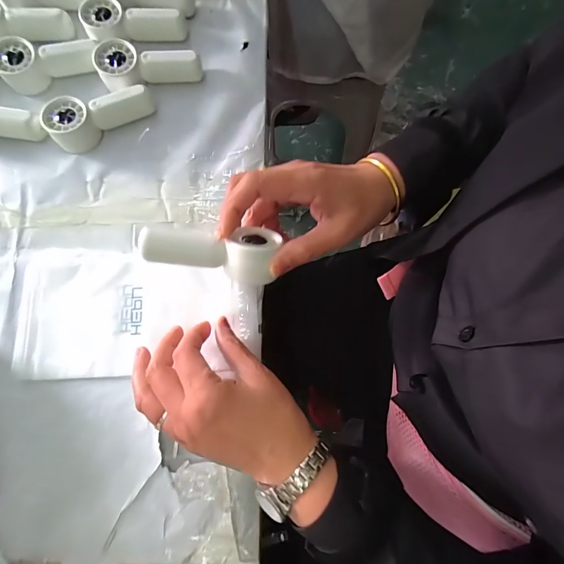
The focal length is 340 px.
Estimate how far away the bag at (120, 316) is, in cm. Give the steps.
Opposite edges: (18, 313), (229, 313)
Real span ~ 20.7 cm
Span in the image = 229 - 18 = 211 px
Distance = focal length * real span / span in the image = 340 * 20.7 / 211 = 33.4 cm
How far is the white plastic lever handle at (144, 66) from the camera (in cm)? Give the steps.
Opposite edges: (94, 68), (199, 56)
Real span ~ 11.8 cm
Span in the image = sqrt((199 - 94)**2 + (68 - 56)**2) = 106 px
Distance = focal length * real span / span in the image = 340 * 11.8 / 106 = 37.8 cm
